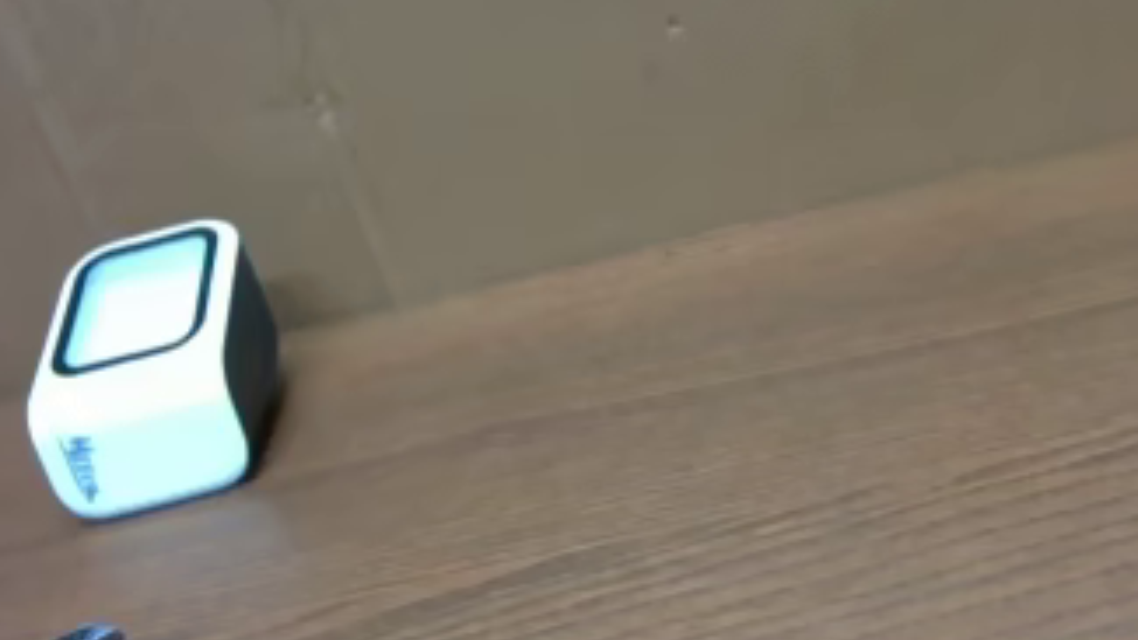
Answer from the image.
required jaw opening for the white barcode scanner @ 159,361 (centimetres) = 11.1
depth at the white barcode scanner @ 159,361 (centimetres) = 49.6
